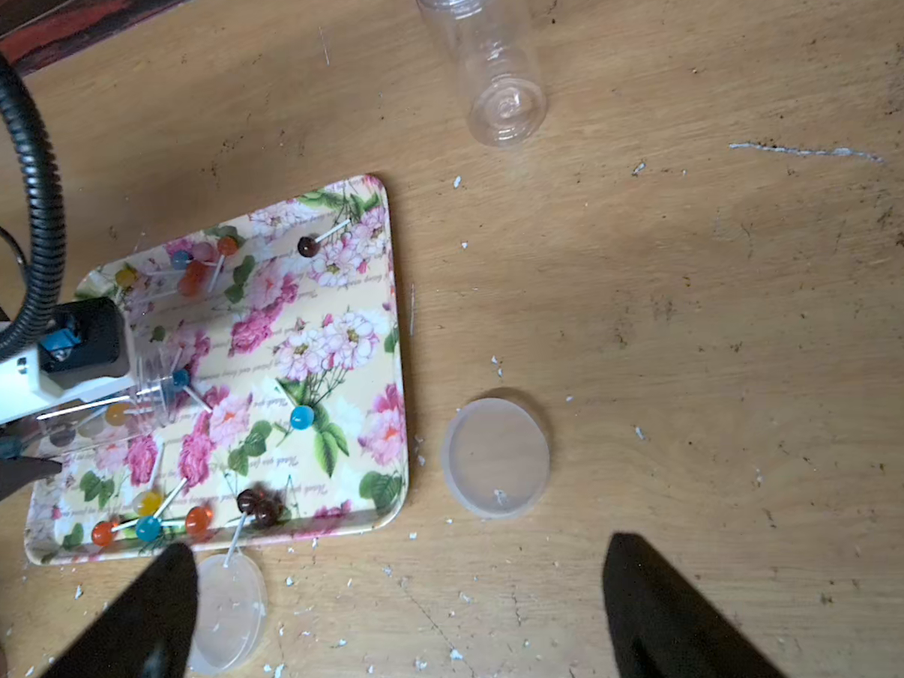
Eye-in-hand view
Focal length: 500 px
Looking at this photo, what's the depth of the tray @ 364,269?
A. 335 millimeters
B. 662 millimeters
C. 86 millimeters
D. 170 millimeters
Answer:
A
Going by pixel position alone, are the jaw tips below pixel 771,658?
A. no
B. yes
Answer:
A
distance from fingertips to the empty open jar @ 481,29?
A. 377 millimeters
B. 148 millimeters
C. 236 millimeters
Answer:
C
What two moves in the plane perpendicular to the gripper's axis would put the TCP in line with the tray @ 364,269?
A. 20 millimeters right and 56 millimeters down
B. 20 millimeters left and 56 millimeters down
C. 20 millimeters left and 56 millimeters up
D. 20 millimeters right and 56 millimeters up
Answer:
B
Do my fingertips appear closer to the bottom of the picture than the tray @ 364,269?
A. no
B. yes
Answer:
B
